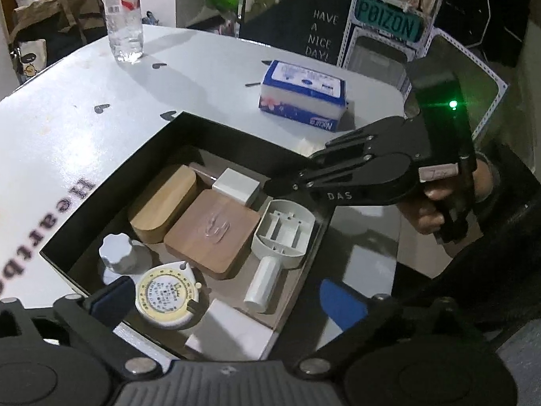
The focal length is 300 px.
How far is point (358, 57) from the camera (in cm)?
127.7
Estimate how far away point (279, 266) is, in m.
0.248
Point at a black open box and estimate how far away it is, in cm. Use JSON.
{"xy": [118, 191], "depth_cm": 25.1}
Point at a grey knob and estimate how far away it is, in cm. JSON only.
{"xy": [118, 258], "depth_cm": 22.1}
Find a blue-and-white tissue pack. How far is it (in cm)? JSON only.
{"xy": [302, 94], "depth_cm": 36.7}
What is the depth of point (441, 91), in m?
0.139
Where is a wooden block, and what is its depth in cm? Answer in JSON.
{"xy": [163, 205], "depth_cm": 26.9}
